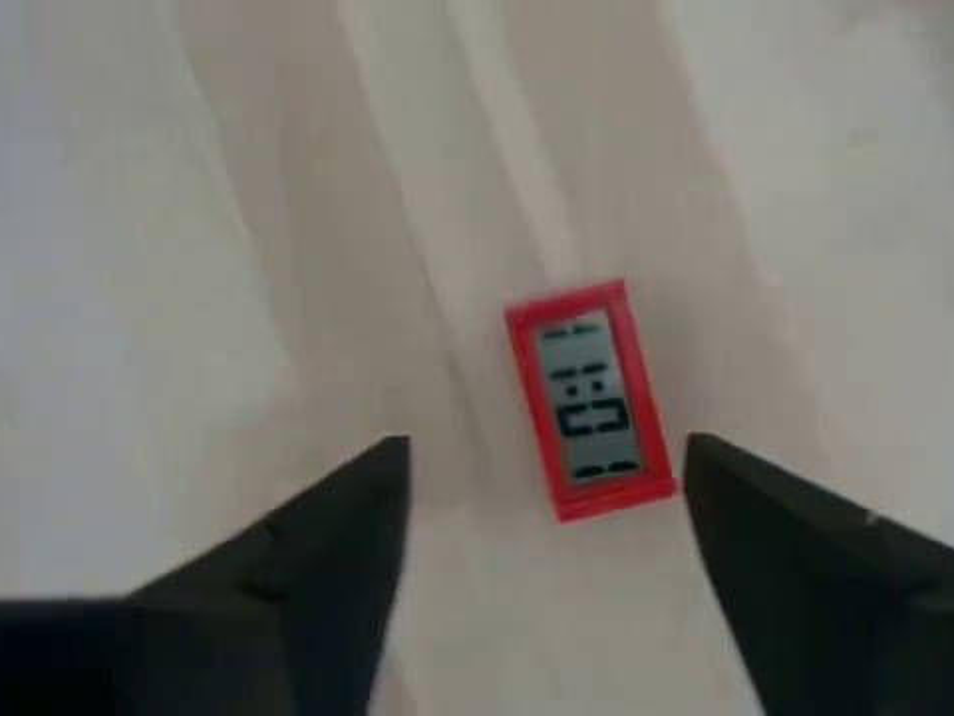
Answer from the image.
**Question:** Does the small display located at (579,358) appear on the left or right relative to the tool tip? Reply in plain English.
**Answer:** With respect to the fingers, the small display located at (579,358) is located on the right.

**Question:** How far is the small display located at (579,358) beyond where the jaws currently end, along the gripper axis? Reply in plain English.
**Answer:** Counting only the direction the gripper points, the small display located at (579,358) is ahead of the jaw tips by 7.6 centimeters.

